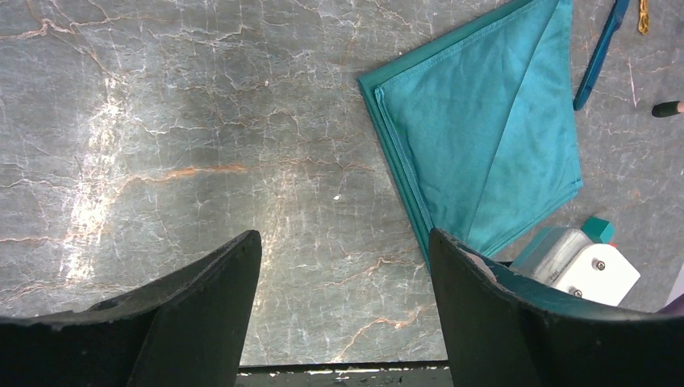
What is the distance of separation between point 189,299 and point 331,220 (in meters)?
0.219

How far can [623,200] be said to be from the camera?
1.632 ft

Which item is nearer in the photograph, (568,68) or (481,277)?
(481,277)

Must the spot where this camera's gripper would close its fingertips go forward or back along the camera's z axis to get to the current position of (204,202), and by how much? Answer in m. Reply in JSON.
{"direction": "forward", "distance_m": 0.102}

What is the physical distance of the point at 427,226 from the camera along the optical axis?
1.106 ft

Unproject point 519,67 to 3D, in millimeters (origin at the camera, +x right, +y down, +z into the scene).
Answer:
(169, -125, 340)

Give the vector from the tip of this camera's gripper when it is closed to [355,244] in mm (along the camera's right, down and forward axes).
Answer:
(9, 27, 167)

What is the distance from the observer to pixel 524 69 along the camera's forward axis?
34.3cm

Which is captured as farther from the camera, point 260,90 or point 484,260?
point 260,90

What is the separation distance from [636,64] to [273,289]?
50.9cm

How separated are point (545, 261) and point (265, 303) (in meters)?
0.212

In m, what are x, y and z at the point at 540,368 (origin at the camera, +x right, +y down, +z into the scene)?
(0.035, 0.032, 0.063)

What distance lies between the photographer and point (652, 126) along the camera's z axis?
0.484 m

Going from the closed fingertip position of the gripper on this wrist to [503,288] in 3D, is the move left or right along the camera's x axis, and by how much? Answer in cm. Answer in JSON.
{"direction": "right", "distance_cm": 4.0}

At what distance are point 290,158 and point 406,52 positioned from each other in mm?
132

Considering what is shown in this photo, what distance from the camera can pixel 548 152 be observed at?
0.397 metres

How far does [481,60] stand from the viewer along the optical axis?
324mm

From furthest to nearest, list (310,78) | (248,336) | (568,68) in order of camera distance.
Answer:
(568,68), (248,336), (310,78)

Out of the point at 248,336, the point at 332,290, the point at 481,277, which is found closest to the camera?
the point at 481,277

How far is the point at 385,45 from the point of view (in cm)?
28.3

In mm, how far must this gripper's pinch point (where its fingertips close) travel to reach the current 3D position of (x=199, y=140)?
147

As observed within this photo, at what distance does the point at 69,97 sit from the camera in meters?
0.204

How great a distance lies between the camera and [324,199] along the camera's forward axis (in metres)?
0.292

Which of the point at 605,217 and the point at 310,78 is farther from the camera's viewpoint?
the point at 605,217

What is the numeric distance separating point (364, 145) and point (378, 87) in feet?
0.159

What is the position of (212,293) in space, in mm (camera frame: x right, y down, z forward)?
(-37, 27, 96)

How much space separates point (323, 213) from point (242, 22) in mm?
154
